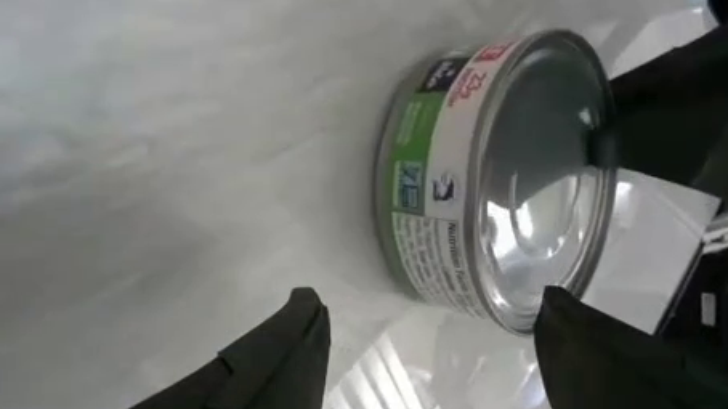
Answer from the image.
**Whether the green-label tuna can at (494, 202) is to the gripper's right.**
yes

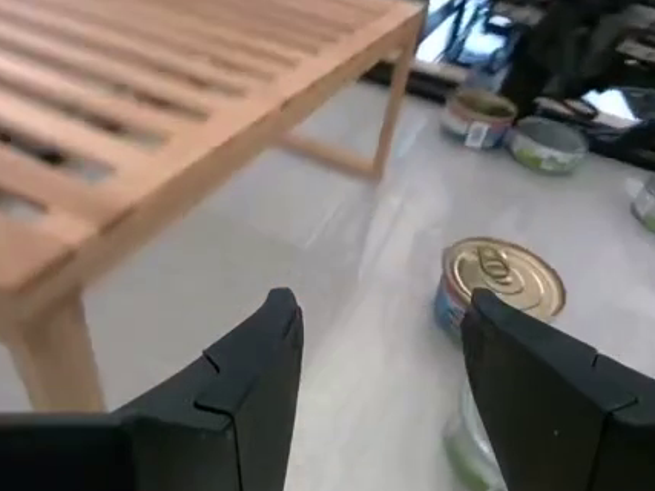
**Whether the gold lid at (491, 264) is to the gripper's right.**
yes

